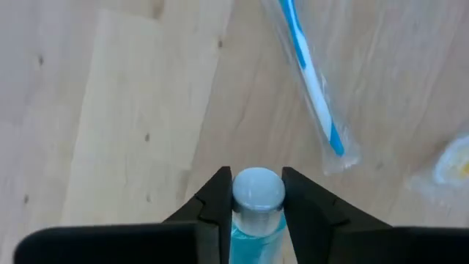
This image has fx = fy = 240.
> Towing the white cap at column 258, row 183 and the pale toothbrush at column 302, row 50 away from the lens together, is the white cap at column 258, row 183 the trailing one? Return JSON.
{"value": "yes"}
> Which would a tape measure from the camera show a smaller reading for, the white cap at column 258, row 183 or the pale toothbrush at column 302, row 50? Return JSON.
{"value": "the white cap"}
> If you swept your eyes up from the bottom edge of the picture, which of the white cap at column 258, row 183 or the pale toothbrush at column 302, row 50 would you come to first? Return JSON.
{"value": "the white cap"}
